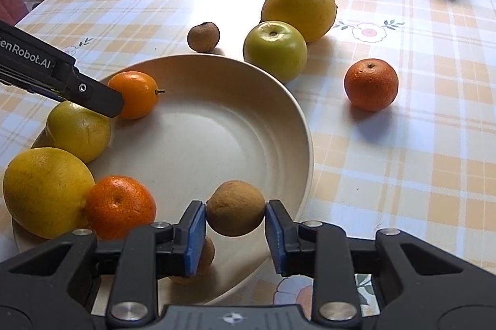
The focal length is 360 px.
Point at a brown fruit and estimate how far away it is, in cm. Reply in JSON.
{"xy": [235, 207], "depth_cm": 13.0}
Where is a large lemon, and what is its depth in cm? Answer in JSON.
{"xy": [299, 8], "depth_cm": 25.5}
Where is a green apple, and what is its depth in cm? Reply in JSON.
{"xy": [275, 49], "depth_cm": 23.5}
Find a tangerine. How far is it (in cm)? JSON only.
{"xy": [371, 84], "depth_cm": 21.0}
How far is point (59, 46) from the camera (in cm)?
37.5
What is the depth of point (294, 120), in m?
0.206
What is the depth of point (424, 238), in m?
0.161
